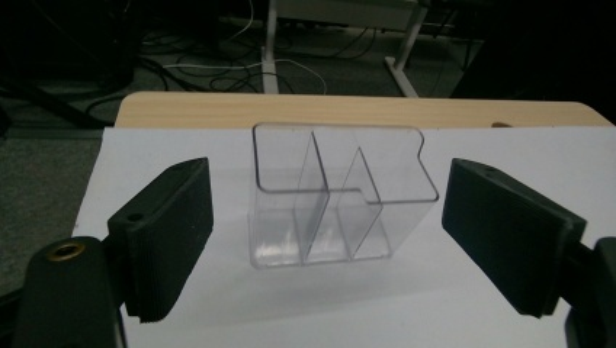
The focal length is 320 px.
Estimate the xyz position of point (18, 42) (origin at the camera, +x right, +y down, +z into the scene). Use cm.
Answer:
(-107.8, -49.0, 116.7)

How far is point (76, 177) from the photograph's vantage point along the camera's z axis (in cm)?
101.3

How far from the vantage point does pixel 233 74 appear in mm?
1573

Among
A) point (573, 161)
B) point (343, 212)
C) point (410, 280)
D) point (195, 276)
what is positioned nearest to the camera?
point (343, 212)

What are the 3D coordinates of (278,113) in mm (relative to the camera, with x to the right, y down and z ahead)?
(-40, -81, 424)

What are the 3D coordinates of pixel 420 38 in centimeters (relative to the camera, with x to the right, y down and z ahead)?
(78.7, -95.3, 219.7)

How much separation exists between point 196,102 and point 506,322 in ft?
1.34

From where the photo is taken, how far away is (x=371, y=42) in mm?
2037

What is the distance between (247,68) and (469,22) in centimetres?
160.3

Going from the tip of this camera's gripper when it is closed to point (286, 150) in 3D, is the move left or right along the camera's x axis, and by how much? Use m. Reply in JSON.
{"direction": "left", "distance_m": 0.026}

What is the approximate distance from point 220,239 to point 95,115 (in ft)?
4.07

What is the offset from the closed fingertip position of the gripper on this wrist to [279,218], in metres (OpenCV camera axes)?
(-0.028, 0.021, 0.087)

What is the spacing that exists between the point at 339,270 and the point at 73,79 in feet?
4.94

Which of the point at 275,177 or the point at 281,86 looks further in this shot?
the point at 281,86

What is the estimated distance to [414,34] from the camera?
161.5 cm

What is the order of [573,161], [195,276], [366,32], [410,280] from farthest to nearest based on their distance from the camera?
[366,32] > [573,161] > [410,280] > [195,276]

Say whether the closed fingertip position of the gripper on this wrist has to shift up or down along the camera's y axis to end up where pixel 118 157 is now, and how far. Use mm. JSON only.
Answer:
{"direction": "up", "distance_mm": 24}

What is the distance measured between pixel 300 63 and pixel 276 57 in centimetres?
13.3

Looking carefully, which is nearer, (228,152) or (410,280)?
(410,280)

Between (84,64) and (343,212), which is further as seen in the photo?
(84,64)

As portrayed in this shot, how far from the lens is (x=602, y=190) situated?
39.9 centimetres

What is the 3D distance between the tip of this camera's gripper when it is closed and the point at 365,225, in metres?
0.12

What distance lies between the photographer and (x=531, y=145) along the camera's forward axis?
43.7 cm

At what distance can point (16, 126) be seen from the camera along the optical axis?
1.09 m

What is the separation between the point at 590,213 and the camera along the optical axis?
365 mm

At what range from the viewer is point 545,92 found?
3.465 ft

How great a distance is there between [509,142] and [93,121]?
4.162ft
